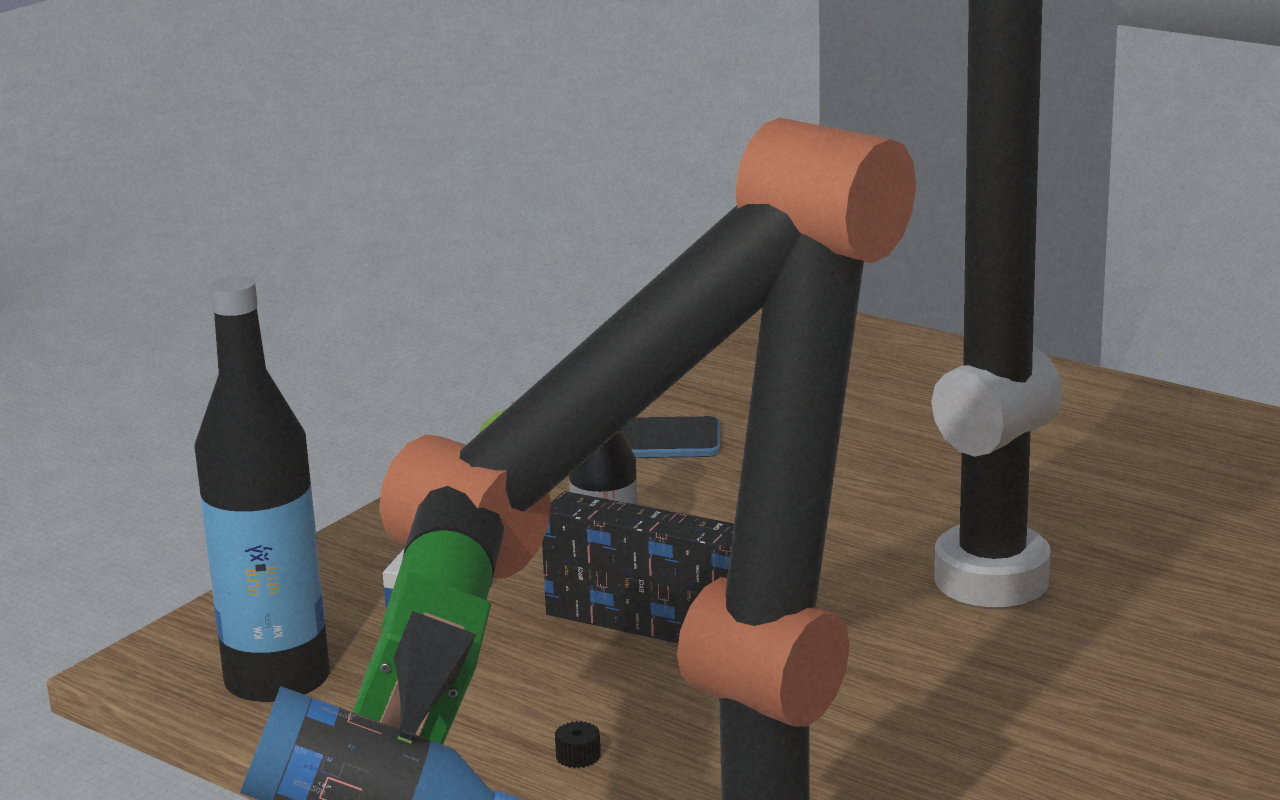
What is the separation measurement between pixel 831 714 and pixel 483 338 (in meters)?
2.764

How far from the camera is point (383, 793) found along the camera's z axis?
1.031 metres

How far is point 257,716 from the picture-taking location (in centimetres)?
159.1

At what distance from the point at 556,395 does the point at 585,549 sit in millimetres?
430

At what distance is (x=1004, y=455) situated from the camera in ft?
5.444

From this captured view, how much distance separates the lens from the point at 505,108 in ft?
18.615

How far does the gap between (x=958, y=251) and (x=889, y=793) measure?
83.36 inches

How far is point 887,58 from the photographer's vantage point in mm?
3468

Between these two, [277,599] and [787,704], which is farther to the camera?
[277,599]

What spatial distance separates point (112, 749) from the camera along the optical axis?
2999 mm

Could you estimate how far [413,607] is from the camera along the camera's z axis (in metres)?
1.127

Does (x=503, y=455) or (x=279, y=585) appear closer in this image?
(x=503, y=455)

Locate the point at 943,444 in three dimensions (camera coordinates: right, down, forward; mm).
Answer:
(261, 38, 1962)

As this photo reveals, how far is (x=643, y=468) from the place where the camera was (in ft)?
6.361

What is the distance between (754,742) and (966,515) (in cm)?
46.1

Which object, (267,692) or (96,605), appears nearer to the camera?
(267,692)

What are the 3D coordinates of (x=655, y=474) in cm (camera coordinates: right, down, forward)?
(1.3, 6.3, 192.7)

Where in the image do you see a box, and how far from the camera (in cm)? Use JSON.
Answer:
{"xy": [629, 564], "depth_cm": 165.5}
